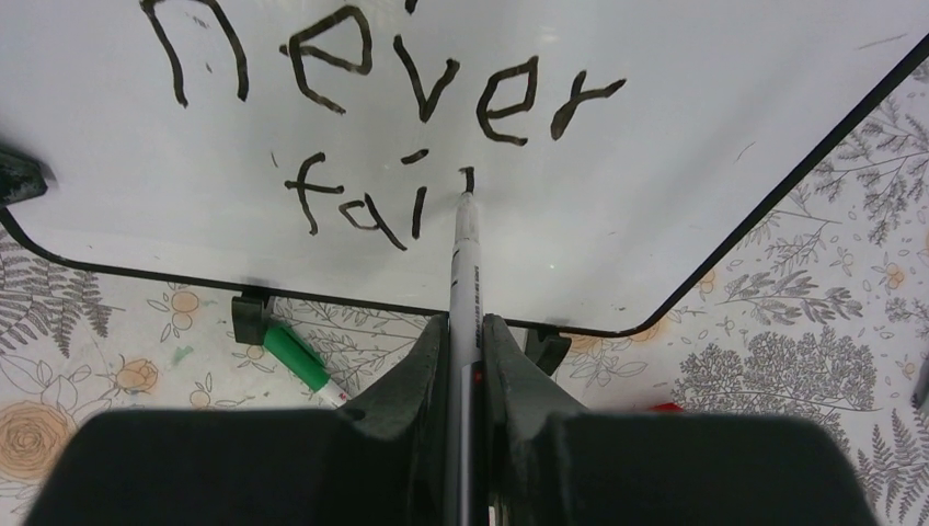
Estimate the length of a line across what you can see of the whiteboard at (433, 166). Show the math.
True span ~ 27.2 cm
Endpoints: (46, 166), (796, 166)
Span in pixels = 796 - 46 = 750 px
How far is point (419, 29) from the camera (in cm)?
13.2
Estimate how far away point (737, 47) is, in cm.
13.5
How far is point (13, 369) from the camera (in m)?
0.23
